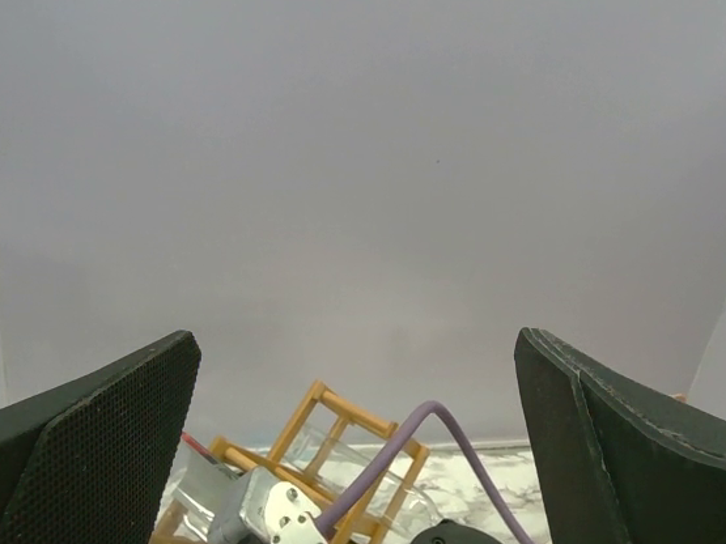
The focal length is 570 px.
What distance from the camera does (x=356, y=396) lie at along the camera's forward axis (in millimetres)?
935

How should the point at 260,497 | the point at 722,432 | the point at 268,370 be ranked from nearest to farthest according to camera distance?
the point at 722,432 → the point at 260,497 → the point at 268,370

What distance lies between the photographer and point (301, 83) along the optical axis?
2.388 feet

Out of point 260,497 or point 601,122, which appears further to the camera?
point 601,122

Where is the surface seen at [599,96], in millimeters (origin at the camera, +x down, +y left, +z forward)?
(-260, -351, 822)

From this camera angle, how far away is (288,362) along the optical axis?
88.4 centimetres

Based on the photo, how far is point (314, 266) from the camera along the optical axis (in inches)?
32.77

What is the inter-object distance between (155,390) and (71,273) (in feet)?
2.396

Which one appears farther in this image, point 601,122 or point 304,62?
point 601,122

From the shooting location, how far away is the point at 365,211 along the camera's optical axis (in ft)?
2.676

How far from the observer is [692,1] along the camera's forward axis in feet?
2.615

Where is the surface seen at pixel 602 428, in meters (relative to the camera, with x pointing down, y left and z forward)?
(0.027, -0.041, 0.095)

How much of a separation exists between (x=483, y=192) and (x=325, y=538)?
2.153ft

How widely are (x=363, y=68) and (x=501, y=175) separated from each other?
0.261 meters

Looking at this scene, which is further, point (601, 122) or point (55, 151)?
point (601, 122)

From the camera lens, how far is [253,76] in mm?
713

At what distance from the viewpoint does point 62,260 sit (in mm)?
754

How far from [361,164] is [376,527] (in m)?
0.468

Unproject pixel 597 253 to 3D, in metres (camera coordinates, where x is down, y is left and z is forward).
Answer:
(-0.032, -0.391, 0.930)

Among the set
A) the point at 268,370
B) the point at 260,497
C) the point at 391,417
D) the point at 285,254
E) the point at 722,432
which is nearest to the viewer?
the point at 722,432

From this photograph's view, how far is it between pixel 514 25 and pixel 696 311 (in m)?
0.645

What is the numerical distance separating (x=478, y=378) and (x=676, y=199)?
45.0 cm

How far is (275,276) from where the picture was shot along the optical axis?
0.825 metres
